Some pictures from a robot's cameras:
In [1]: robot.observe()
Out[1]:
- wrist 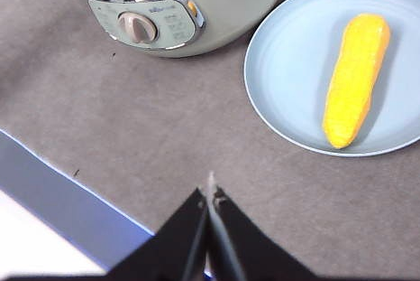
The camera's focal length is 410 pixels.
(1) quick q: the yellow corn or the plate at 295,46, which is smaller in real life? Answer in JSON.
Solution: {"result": "yellow corn"}
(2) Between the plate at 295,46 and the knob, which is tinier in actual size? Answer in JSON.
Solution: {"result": "knob"}
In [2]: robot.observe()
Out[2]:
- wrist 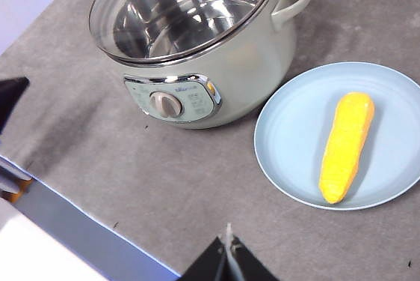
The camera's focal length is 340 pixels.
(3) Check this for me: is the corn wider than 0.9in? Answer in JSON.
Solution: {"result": true}
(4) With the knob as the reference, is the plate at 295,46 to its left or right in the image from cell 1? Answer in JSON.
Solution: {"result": "right"}
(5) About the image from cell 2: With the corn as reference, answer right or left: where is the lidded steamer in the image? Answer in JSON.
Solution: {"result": "left"}
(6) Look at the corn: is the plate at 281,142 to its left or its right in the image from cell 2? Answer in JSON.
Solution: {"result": "left"}
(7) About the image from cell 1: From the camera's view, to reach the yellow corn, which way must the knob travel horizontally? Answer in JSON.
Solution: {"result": "right"}
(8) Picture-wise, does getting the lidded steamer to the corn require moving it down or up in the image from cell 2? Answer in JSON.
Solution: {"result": "down"}
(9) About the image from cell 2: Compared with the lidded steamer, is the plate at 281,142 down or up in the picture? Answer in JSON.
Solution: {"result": "down"}
